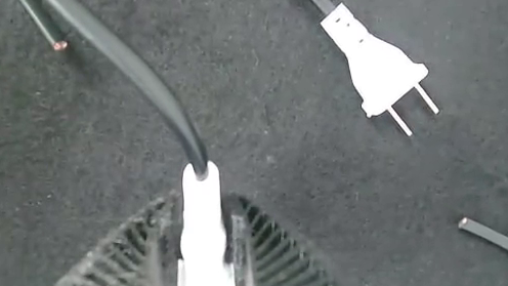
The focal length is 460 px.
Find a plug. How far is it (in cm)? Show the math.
Pixel: (202, 251)
Edge pixels: (180, 236), (226, 236)
Size in pixels = 226 - 180 = 46 px
True size ≈ 1.2 cm
Distance = focal length × true size / size in pixels = 460 × 1.2 / 46 = 12.0 cm
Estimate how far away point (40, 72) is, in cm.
17.0
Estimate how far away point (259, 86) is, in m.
0.171
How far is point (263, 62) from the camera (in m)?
0.170
